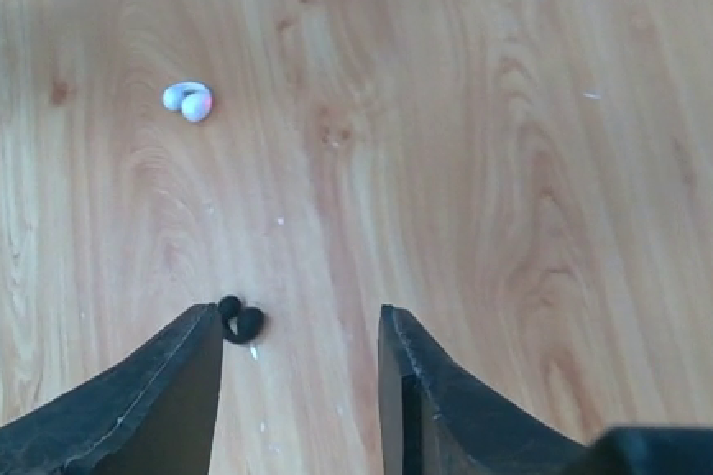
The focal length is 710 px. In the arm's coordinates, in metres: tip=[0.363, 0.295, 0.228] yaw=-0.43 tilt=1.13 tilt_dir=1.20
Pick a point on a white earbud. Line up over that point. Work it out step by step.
White earbud: at (189, 96)
Where the gripper would land: (367, 379)
Offset right in the image ≈ -0.099 m
Offset up in the image ≈ 0.160 m
Image right, in the arm's axes = (cos(yaw), sin(yaw)) = (cos(-0.43), sin(-0.43)) = (0.909, -0.417)
Image up, in the arm's axes = (-sin(yaw), cos(yaw)) = (0.417, 0.909)
Move = offset right × image right + offset up × image up = -0.099 × (0.909, -0.417) + 0.160 × (0.417, 0.909) = (-0.023, 0.187) m
New position = tip + move = (0.363, 0.295) + (-0.023, 0.187) = (0.340, 0.482) m
Distance to move = √((-0.023)² + 0.187²) = 0.188 m
Lined up already (within 0.02 m)? 0.188 ≥ 0.02, so no
